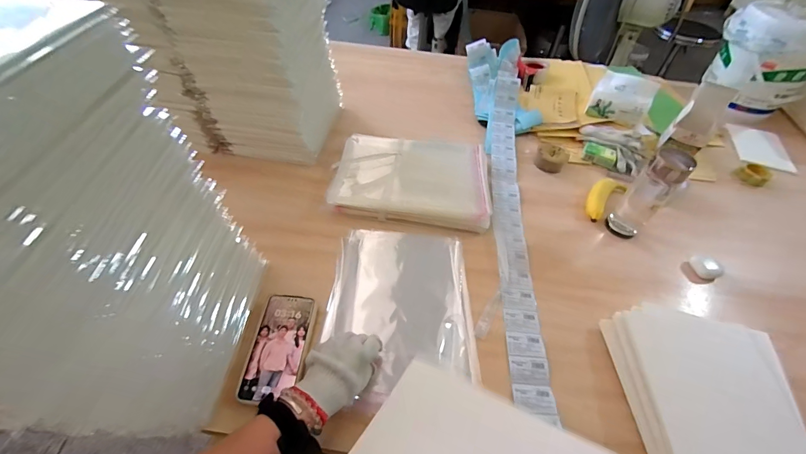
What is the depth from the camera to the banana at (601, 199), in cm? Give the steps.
Edges: (621, 182), (590, 219)
Actual size across the view ≈ 10.8 cm
Apparent size = √((621 − 590)² + (219 − 182)²) = 48 px
Focal length ≈ 350 px
Distance from the camera = focal length × actual size / apparent size = 350 × 10.8 / 48 = 78.8 cm
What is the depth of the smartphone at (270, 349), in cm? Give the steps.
Edges: (291, 295), (256, 404)
Actual size across the view ≈ 17.4 cm
Apparent size = √((291 − 256)² + (404 − 295)²) = 114 px
Distance from the camera = focal length × actual size / apparent size = 350 × 17.4 / 114 = 53.4 cm
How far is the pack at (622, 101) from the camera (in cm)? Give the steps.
Edges: (592, 90), (649, 109)
Actual size across the view ≈ 16.2 cm
Apparent size = √((649 − 592)² + (109 − 90)²) = 60 px
Distance from the camera = focal length × actual size / apparent size = 350 × 16.2 / 60 = 94.5 cm
